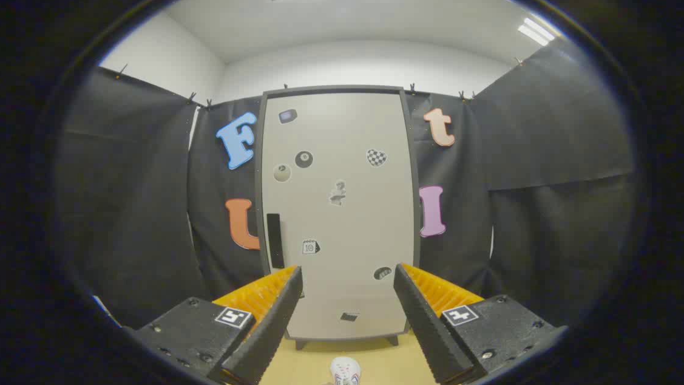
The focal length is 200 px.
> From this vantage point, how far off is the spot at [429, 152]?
106.7 centimeters
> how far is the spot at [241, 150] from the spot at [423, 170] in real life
110.4 centimeters
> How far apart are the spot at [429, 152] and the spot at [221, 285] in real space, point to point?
170.8 centimeters
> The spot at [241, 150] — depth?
105.2 centimeters
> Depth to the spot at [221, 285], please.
101.8 centimeters
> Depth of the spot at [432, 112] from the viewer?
105.7 centimeters
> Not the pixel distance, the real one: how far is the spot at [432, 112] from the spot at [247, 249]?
151.7 centimeters
